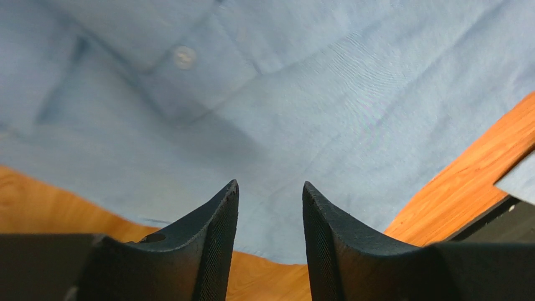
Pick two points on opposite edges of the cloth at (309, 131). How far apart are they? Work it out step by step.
Real size ~ 33.5 cm
Edges: (34, 131), (484, 131)
Apparent size = 484 - 34 = 450 px
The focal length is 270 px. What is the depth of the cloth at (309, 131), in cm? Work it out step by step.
Depth = focal length * real size / apparent size = 270 * 33.5 / 450 = 20.1 cm
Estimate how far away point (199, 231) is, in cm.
7.9
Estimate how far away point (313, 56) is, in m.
0.168
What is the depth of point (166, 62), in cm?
15.4
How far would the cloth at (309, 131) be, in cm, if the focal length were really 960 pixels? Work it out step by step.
Depth = focal length * real size / apparent size = 960 * 33.5 / 450 = 71.5 cm
